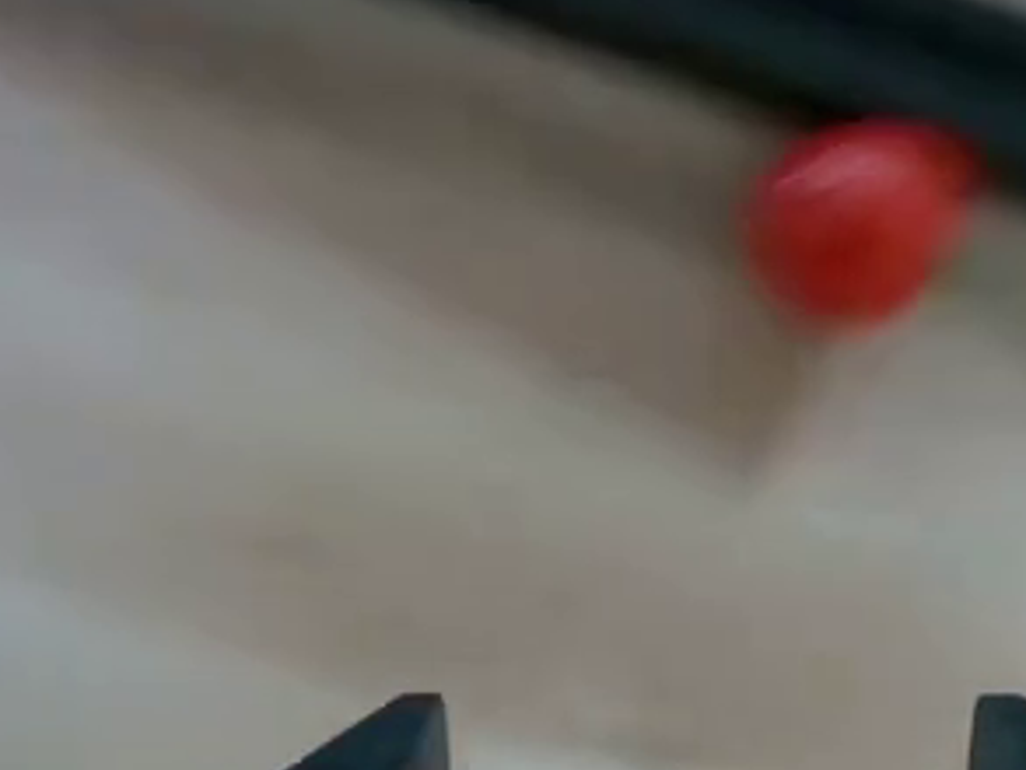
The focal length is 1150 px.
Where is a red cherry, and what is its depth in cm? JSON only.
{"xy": [866, 190], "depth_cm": 14.7}
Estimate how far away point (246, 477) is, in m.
0.168
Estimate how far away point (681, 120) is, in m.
0.163
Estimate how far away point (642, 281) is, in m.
0.165
